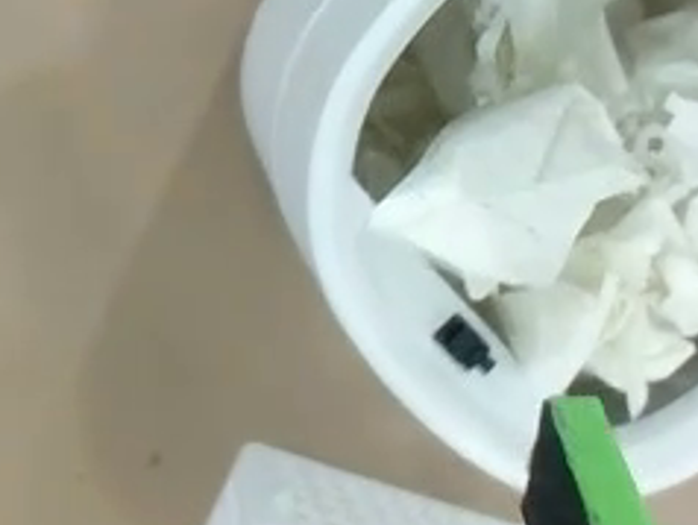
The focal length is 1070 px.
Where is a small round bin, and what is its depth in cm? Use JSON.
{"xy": [353, 244], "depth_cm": 20.2}
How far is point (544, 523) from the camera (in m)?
0.131
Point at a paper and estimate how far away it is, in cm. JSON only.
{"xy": [602, 186], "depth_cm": 22.4}
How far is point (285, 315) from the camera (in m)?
0.345
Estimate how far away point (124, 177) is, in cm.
32.4
